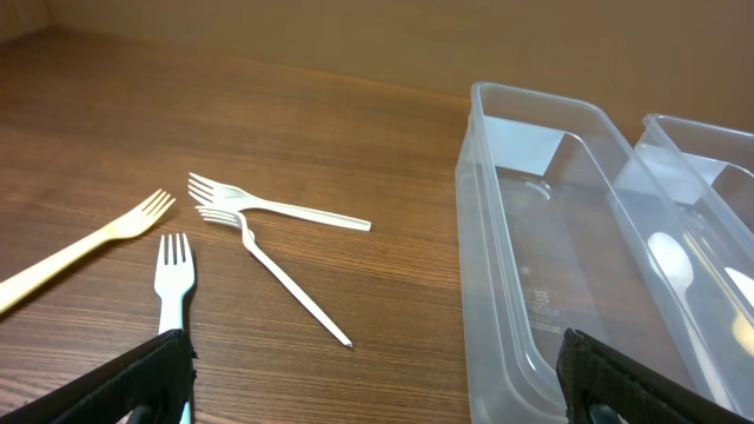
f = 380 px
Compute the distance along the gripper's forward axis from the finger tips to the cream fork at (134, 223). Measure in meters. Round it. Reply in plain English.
Counting only the direction the gripper points, the cream fork at (134, 223) is ahead of the jaw tips by 0.20 m.

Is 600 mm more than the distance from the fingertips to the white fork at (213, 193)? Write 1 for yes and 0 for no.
1

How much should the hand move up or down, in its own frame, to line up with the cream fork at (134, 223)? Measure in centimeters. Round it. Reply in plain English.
The gripper's vertical error to the cream fork at (134, 223), expressed in its own frame, is 7 cm down.

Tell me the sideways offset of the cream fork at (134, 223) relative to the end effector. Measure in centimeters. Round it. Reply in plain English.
Laterally, the cream fork at (134, 223) lies away from the gripper tips by 19 cm left.

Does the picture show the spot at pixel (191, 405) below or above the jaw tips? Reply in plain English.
In the picture, the spot at pixel (191, 405) is below the jaw tips.

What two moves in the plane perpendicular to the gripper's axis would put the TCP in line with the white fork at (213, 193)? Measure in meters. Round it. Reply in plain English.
The alignment correction needed for the white fork at (213, 193) in the tool frame is 0.15 m left and 0.06 m down.

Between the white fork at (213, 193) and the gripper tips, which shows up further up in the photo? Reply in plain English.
In the photo, the white fork at (213, 193) appears further up.

